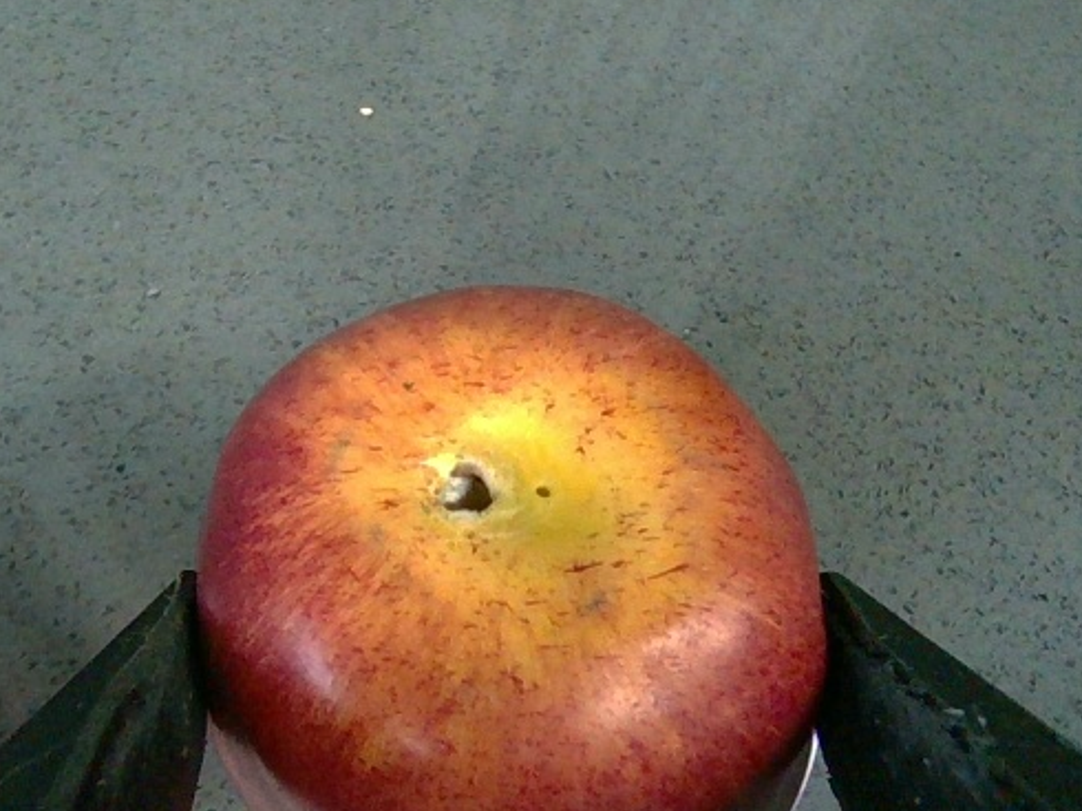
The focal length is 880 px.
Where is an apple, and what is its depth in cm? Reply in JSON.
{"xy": [511, 602], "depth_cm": 7.8}
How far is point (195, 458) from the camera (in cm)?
23.6
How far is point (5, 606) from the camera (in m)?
0.21
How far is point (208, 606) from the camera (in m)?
0.09
